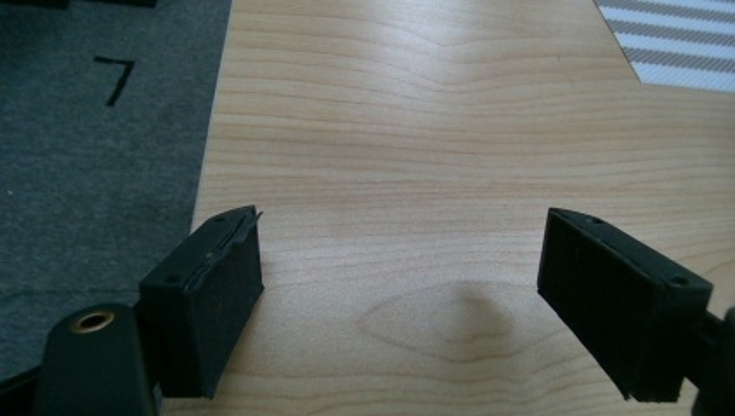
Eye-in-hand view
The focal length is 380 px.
Distance to point [293, 155] exceeds distance to point [605, 357] by how much? Use a full sentence. Answer: The distance from the camera to point [293, 155] minus the distance to point [605, 357] comes out to 5.3cm.
Who is nearer to the camera, point [444, 309] or point [118, 89]? Use a full sentence. Answer: Measured from the camera, the closer of point [444, 309] and point [118, 89] is point [444, 309].
Distance, point [605, 357] to point [444, 309]? Tell me briefly. Answer: The distance separating point [605, 357] and point [444, 309] is roughly 4.3cm.
Need to know if point [342, 255] is further from the camera than point [383, 115]. (yes/no) Answer: no
